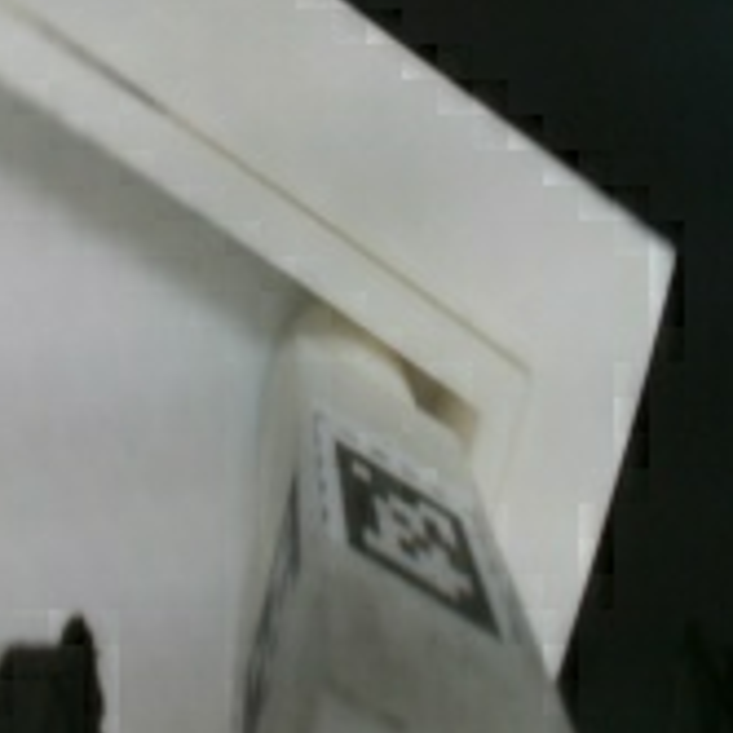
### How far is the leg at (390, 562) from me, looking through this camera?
It's roughly 0.084 m from the lens.

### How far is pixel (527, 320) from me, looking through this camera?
It's roughly 0.126 m from the lens.

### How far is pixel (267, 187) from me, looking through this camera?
It's roughly 0.117 m from the lens.

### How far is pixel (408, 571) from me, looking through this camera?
It's roughly 0.085 m from the lens.

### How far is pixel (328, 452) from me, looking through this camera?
It's roughly 0.099 m from the lens.

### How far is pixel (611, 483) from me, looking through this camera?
It's roughly 0.132 m from the lens.

